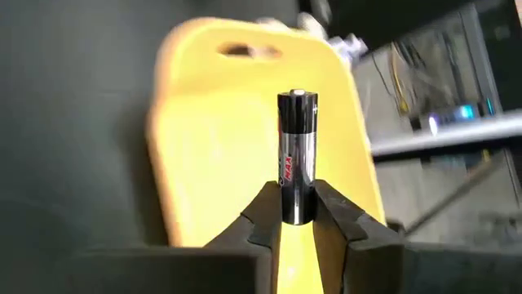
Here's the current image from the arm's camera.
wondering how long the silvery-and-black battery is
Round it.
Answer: about 5 cm
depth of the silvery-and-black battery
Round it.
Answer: about 9 cm
